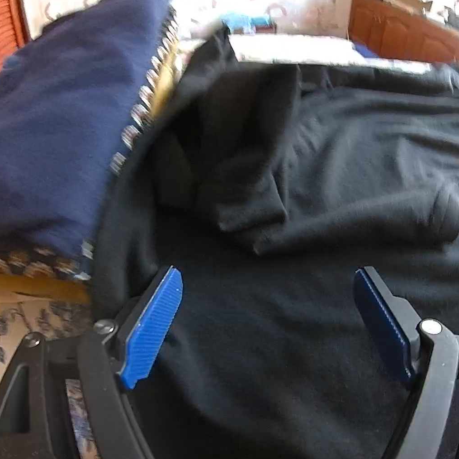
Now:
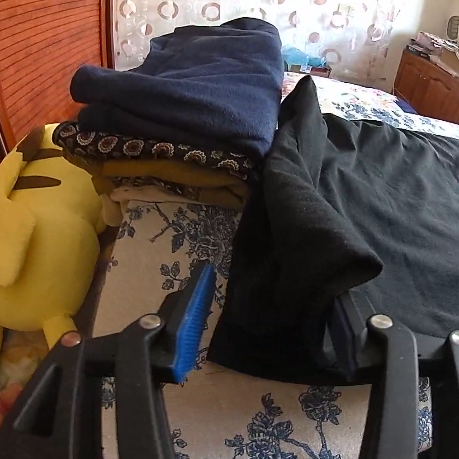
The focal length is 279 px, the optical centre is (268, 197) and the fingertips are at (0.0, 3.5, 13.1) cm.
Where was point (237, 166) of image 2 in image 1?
[50, 271]
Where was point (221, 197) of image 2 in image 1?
[73, 294]
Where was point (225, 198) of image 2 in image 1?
[77, 295]
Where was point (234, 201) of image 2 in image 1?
[86, 299]
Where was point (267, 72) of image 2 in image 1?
[118, 50]
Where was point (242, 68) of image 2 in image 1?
[83, 60]
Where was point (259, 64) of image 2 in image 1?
[110, 45]
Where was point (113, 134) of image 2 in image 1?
out of view
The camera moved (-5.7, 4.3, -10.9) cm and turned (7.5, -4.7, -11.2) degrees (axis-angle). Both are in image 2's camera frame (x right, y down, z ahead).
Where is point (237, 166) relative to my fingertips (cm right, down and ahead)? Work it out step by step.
Same point in image 1: (50, 271)
Lens distortion: too large to triangulate
Depth by eye ~ 18.9 cm
Right of the camera = (x - centre x) * depth / focal length = (237 - 268) * 18.9 / 279 = -2.1 cm
Down from the camera = (y - centre y) * depth / focal length = (166 - 197) * 18.9 / 279 = -2.1 cm
From the fingertips = (right, down, depth) - fingertips = (-2.1, -2.1, 18.9) - (0.0, 3.5, 13.1) = (-2.1, -5.6, 5.8) cm
Would the fingertips close on that exact spot? no
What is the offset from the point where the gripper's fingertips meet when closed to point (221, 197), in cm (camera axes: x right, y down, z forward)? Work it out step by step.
Same point in image 1: (73, 294)
Lens distortion: too large to triangulate
Depth by eye ~ 21.6 cm
Right of the camera = (x - centre x) * depth / focal length = (221 - 268) * 21.6 / 279 = -3.6 cm
Down from the camera = (y - centre y) * depth / focal length = (197 - 197) * 21.6 / 279 = 0.0 cm
From the fingertips = (right, down, depth) - fingertips = (-3.6, 0.0, 21.6) - (0.0, 3.5, 13.1) = (-3.6, -3.5, 8.5) cm
Would the fingertips close on that exact spot? no
